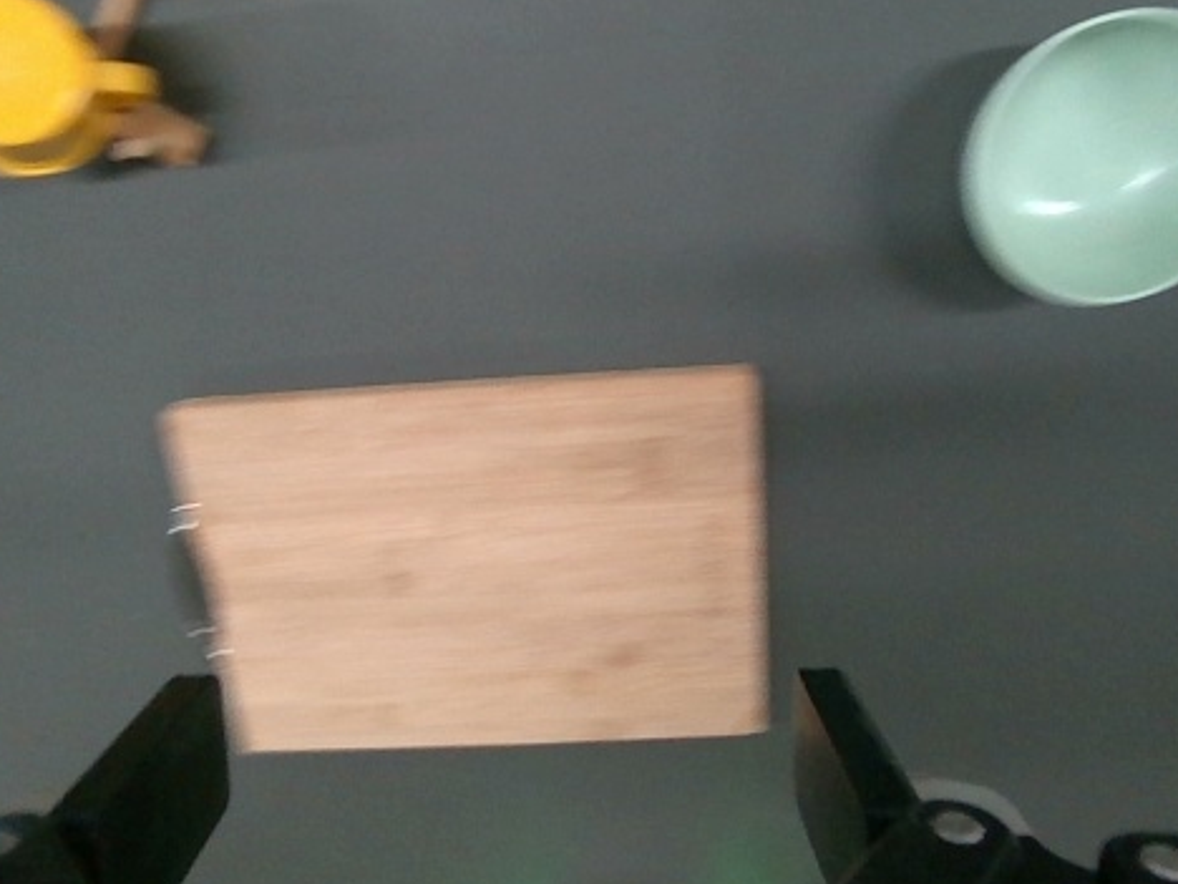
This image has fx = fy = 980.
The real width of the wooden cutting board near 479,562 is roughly 13.2 inches.
